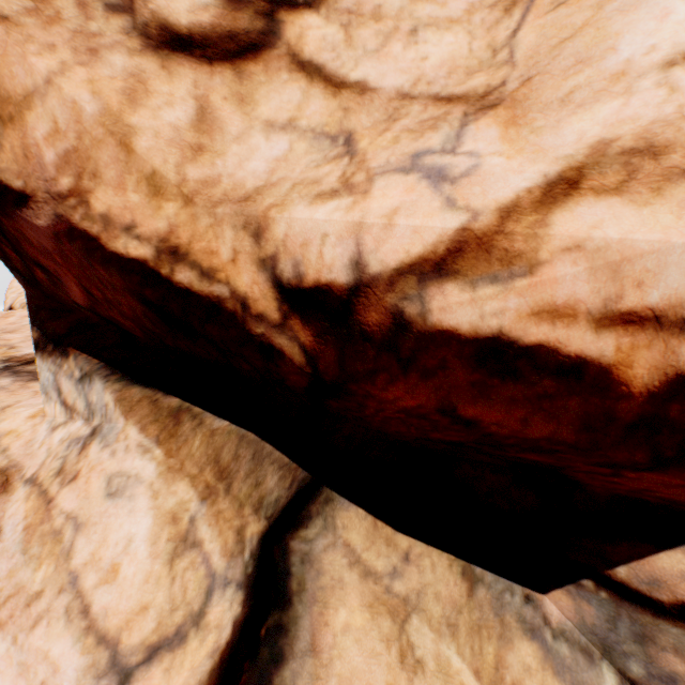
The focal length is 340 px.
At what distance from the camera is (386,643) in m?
3.45

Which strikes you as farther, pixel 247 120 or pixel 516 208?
pixel 247 120

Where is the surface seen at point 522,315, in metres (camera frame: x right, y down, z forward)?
(1.22, -0.18, 2.32)

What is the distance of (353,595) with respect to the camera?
3.73 metres

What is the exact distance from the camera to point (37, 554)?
3.25m

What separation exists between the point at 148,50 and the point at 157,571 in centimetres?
466

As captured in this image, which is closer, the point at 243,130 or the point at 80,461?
the point at 243,130

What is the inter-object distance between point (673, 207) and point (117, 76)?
428 centimetres

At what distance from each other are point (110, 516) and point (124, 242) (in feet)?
8.65

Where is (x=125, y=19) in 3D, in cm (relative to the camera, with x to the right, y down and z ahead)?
(-190, -283, 300)

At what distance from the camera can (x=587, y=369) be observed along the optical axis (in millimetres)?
2291

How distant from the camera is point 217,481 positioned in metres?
4.08

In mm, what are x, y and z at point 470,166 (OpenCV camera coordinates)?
(978, -1346, 2619)

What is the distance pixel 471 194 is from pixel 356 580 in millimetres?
4046

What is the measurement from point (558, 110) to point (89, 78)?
153 inches

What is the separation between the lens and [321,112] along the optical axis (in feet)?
10.8

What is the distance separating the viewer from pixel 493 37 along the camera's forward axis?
3.43 m

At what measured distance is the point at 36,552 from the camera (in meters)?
3.26

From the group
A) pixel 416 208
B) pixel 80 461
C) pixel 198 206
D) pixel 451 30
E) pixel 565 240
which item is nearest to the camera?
pixel 565 240

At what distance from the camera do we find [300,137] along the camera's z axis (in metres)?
3.24

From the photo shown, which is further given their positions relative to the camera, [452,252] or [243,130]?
[243,130]

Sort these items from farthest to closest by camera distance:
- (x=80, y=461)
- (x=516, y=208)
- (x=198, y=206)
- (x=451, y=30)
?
1. (x=80, y=461)
2. (x=451, y=30)
3. (x=198, y=206)
4. (x=516, y=208)

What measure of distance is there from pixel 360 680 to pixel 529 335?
3551mm
